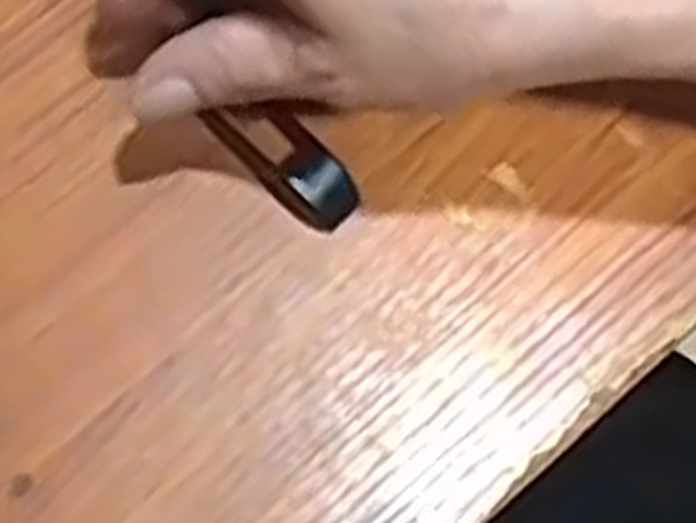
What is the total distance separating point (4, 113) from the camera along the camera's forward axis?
38.8cm

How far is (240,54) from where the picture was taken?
336 mm

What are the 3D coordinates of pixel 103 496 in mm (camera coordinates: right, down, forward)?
(-64, 61, 363)

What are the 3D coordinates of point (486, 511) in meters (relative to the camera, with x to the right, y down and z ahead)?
(0.036, 0.065, 0.370)

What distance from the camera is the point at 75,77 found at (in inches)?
15.37

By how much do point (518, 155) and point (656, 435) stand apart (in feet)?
0.535

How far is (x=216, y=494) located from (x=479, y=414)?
0.073 metres

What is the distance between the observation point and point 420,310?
1.245ft

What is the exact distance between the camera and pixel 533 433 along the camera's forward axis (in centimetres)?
37.7

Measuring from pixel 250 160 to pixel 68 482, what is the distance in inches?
3.92

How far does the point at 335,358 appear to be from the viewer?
0.376 m

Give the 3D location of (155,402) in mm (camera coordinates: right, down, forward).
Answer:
(-52, 38, 371)

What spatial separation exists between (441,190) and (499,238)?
0.022m

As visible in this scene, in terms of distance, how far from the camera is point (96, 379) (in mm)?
372

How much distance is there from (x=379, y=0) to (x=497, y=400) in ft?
0.403

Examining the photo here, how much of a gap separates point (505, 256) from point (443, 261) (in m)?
0.017

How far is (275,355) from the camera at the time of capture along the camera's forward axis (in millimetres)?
376

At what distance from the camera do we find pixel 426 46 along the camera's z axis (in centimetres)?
31.1
